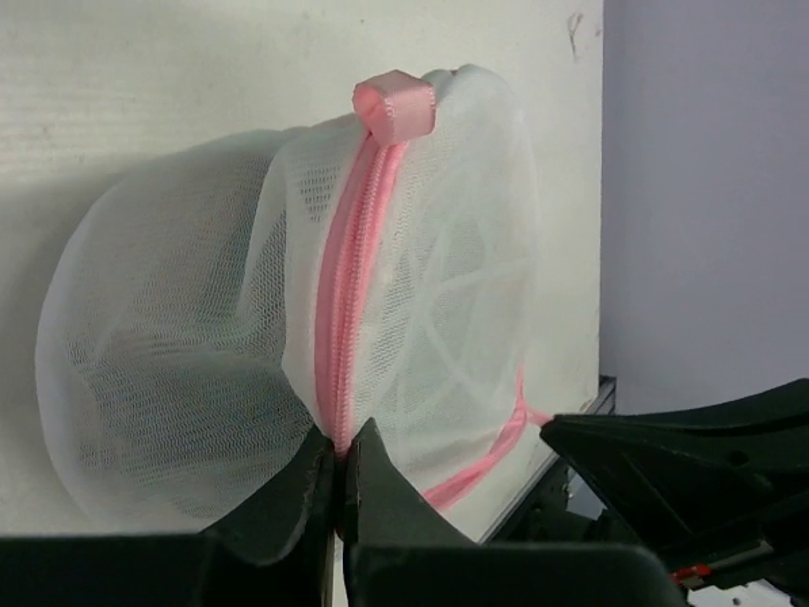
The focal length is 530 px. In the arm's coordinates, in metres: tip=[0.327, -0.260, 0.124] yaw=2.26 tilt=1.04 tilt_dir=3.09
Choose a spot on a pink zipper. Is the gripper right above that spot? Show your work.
Pink zipper: pixel (395, 105)
Spot straight below the gripper: (154, 359)
Gap right in the image ~ -0.012 m, after correcting for the viewing angle (in raw pixels, the point is right of the landing spot)
Gap up in the image ~ 0.077 m
Image right, in the arm's axes = (cos(yaw), sin(yaw)) = (cos(2.26), sin(2.26)) = (-0.636, 0.772)
Image up, in the arm's axes = (-sin(yaw), cos(yaw)) = (-0.772, -0.636)
Move = gap right * image right + gap up * image up = -0.012 * (-0.636, 0.772) + 0.077 * (-0.772, -0.636) = (-0.052, -0.058) m
Goal = tip + move = (0.327, -0.260) + (-0.052, -0.058) = (0.275, -0.318) m
Length of the move = sqrt((-0.052)**2 + (-0.058)**2) = 0.078 m
Lined up (within 0.02 m)? 0.078 >= 0.02, so no
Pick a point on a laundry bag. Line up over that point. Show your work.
Laundry bag: pixel (268, 285)
Spot straight below the gripper: (154, 359)
Gap right in the image ~ -0.013 m, after correcting for the viewing angle (in raw pixels, the point is right of the landing spot)
Gap up in the image ~ 0.036 m
Image right, in the arm's axes = (cos(yaw), sin(yaw)) = (cos(2.26), sin(2.26)) = (-0.636, 0.772)
Image up, in the arm's axes = (-sin(yaw), cos(yaw)) = (-0.772, -0.636)
Move = gap right * image right + gap up * image up = -0.013 * (-0.636, 0.772) + 0.036 * (-0.772, -0.636) = (-0.020, -0.033) m
Goal = tip + move = (0.327, -0.260) + (-0.020, -0.033) = (0.307, -0.293) m
Length of the move = sqrt((-0.020)**2 + (-0.033)**2) = 0.039 m
Lined up already (within 0.02 m)? 0.039 >= 0.02, so no
